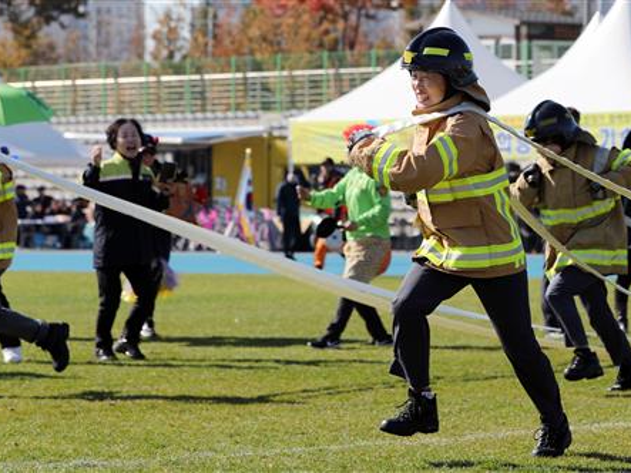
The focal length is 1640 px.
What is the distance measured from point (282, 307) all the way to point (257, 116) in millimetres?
29276

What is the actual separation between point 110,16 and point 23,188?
1480 inches

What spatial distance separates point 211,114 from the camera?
49.4m

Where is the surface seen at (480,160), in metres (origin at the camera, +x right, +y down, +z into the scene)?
(0.73, -0.33, 7.18)

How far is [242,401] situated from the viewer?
10168mm

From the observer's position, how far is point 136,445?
26.9 feet

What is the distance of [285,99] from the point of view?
4803cm

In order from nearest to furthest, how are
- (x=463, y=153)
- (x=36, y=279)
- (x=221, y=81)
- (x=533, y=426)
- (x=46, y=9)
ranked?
(x=463, y=153) → (x=533, y=426) → (x=36, y=279) → (x=221, y=81) → (x=46, y=9)

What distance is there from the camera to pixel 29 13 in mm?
79361

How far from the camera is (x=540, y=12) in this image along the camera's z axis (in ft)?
214

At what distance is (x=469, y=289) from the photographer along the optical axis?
2168 centimetres

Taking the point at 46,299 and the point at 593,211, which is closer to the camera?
the point at 593,211

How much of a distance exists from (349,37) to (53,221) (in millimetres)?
32067

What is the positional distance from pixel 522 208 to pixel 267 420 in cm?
190

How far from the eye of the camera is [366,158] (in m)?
7.11

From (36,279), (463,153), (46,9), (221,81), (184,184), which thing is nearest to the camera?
(463,153)

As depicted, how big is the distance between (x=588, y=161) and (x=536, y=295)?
1111 cm

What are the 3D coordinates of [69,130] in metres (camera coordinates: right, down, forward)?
(-7.75, -3.34, 51.67)

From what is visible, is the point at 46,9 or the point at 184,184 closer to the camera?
the point at 184,184

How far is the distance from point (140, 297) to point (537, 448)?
5.76 m

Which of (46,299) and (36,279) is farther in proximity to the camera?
(36,279)

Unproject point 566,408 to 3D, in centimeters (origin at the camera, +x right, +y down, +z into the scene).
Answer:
(147, 101, 957)

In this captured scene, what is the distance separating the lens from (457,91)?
723 centimetres
